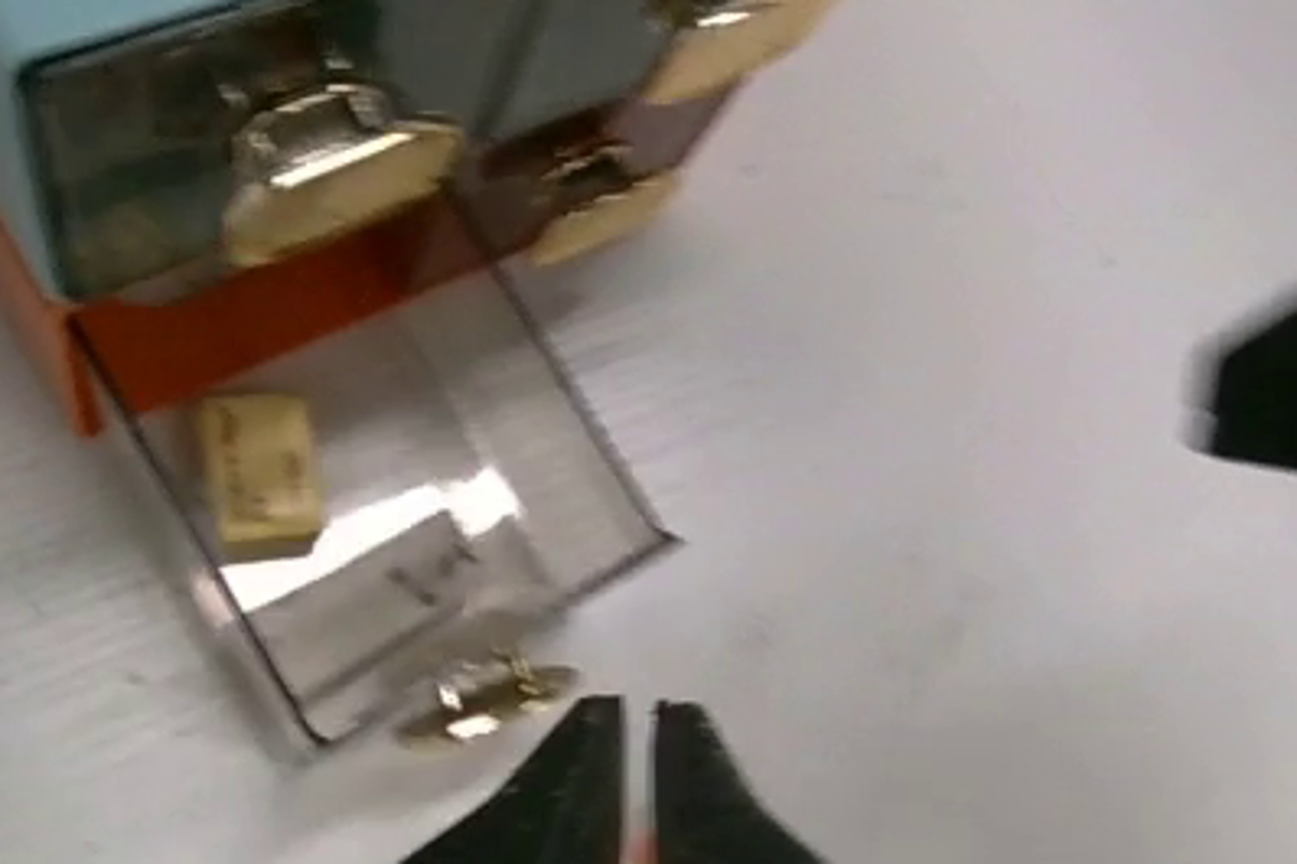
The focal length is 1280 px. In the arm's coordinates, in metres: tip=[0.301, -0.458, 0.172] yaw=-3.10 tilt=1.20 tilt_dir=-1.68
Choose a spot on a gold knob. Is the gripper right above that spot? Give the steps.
Gold knob: pixel (731, 21)
Where the gripper would land: (409, 837)
Error right in the picture ≈ 0.027 m
Error up in the picture ≈ 0.130 m
Picture right, in the arm's axes = (cos(yaw), sin(yaw)) = (cos(-3.10), sin(-3.10)) = (-0.999, -0.042)
Picture up, in the arm's axes = (-sin(yaw), cos(yaw)) = (0.042, -0.999)
Move = error right × picture right + error up × picture up = 0.027 × (-0.999, -0.042) + 0.130 × (0.042, -0.999) = (-0.022, -0.131) m
New position = tip + move = (0.301, -0.458) + (-0.022, -0.131) = (0.279, -0.589) m
Length of the move = √((-0.022)² + (-0.131)²) = 0.133 m
Lined up (within 0.02 m)? 0.133 ≥ 0.02, so no
